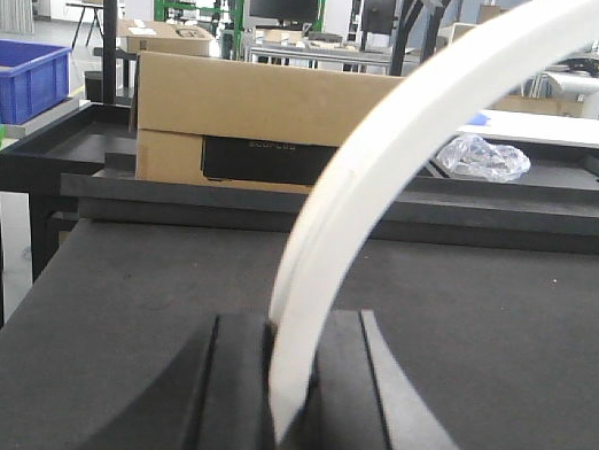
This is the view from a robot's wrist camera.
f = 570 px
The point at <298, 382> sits 8.8 centimetres from the camera.
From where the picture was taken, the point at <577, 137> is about 226.7 centimetres away.
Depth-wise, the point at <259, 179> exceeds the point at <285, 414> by 89.1 centimetres.
